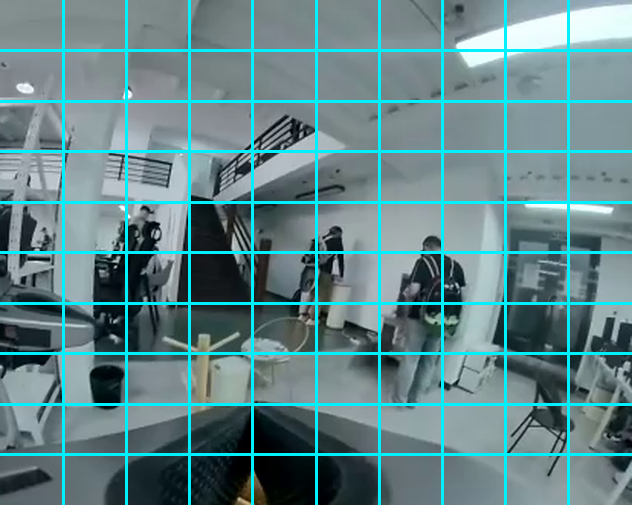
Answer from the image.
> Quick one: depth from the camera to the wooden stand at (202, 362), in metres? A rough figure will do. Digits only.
0.3
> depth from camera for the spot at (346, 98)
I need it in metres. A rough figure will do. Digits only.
2.2
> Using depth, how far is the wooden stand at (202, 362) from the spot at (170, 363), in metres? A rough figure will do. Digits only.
1.6
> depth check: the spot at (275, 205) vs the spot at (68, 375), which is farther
spot at (275, 205)
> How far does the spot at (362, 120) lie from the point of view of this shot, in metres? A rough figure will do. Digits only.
2.6
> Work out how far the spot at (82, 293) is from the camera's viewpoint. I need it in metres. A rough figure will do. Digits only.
1.0
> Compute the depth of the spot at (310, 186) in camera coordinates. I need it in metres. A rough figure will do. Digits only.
4.7
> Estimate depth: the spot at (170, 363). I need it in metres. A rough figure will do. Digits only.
1.4
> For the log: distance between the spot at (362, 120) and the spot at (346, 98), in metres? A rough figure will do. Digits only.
0.4
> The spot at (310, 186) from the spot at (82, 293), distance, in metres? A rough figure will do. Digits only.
4.2
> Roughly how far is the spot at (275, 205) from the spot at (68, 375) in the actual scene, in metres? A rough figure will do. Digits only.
5.4
